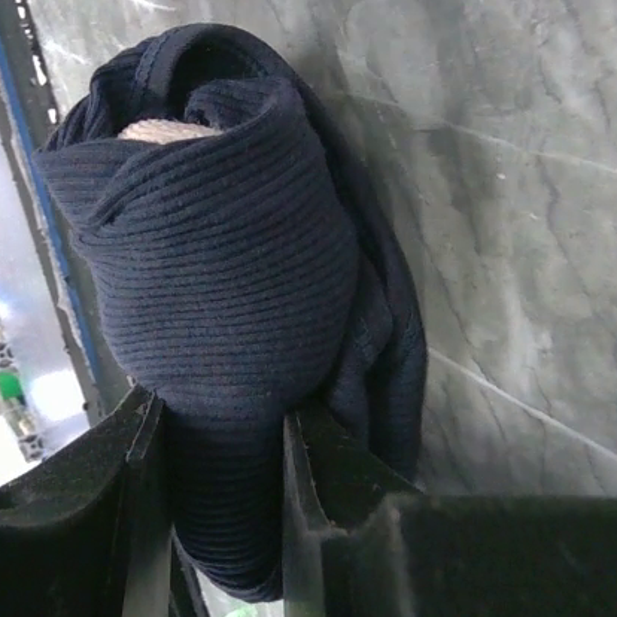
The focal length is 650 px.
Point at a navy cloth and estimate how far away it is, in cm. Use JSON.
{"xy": [239, 248], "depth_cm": 9.7}
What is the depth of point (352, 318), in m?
0.111
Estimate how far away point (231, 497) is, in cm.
11.3
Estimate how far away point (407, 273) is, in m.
0.112
